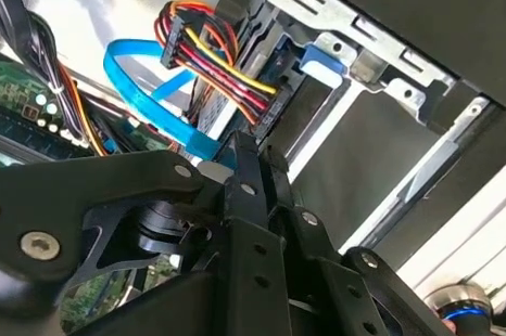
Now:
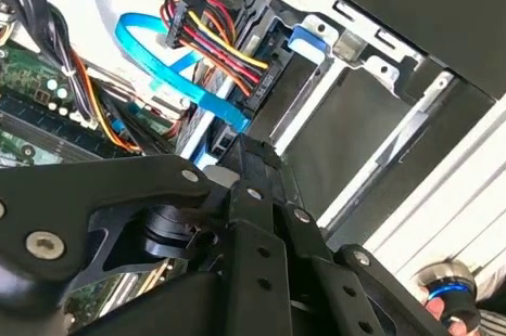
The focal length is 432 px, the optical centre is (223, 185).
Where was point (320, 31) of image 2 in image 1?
[336, 51]
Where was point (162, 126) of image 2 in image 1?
[160, 143]
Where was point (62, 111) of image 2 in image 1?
[52, 127]
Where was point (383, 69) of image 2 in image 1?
[407, 93]
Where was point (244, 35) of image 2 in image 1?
[248, 51]
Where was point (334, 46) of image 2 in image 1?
[352, 66]
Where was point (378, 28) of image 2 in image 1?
[403, 49]
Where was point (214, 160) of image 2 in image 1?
hidden
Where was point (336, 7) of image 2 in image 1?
[355, 24]
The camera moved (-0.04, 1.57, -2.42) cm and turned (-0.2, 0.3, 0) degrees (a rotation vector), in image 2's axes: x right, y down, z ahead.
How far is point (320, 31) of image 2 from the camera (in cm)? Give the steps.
Same point in image 1: (336, 51)
Lens distortion: small
With the camera's turn undone = (336, 51) rotated by (0.2, -0.3, 0) degrees = (334, 50)
Parallax in y = 50 − 31 = 19 px
Pixels from centre = 50 − 185 = -135 px
Depth = (focal length × move down − pixels from centre × move ahead) ÷ parallax = (432 × 1.57 − (-135) × (-2.42)) ÷ 19 = (678.24 − 326.7) ÷ 19 = 351.54 ÷ 19 = 18.5 cm
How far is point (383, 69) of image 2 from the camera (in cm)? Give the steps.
Same point in image 1: (407, 93)
Lens distortion: small
With the camera's turn undone = (407, 93) rotated by (0.2, -0.3, 0) degrees = (404, 92)
Parallax in y = 92 − 69 = 23 px
Pixels from centre = 92 − 185 = -93 px
Depth = (focal length × move down − pixels from centre × move ahead) ÷ parallax = (432 × 1.57 − (-93) × (-2.42)) ÷ 23 = (678.24 − 225.06) ÷ 23 = 453.18 ÷ 23 = 19.7 cm
